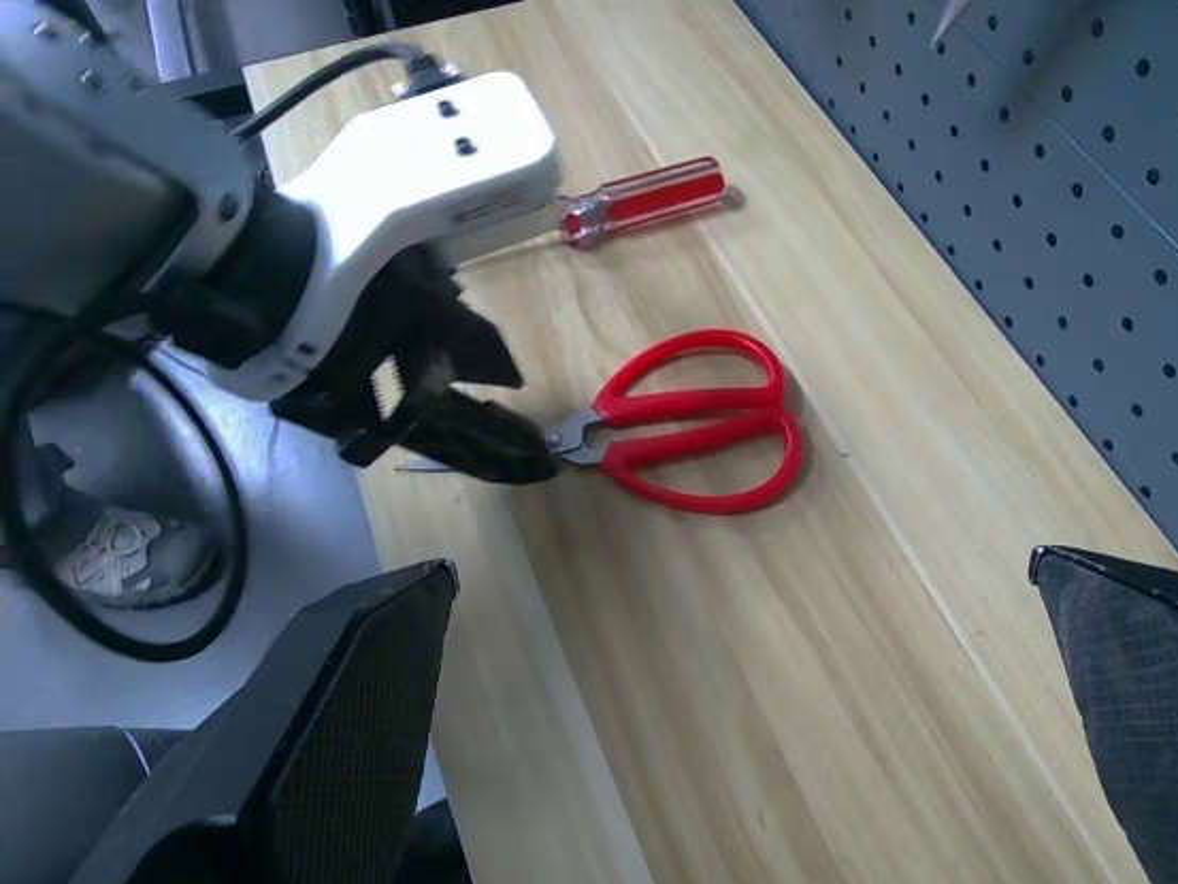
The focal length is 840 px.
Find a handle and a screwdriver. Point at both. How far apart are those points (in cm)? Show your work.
Handle: pixel (627, 456), depth ≈ 34.0 cm
Screwdriver: pixel (665, 192), depth ≈ 40.7 cm
Offset in the image plane ≈ 13.4 cm
Depth offset = 40.7 − 34.0 = 6.7 cm
Distance = √(offset in the image plane² + depth offset²) = √(13.4² + 6.7²) = 15.0 cm
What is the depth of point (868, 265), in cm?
40.3
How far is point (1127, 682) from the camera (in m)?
0.085
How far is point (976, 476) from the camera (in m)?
0.343
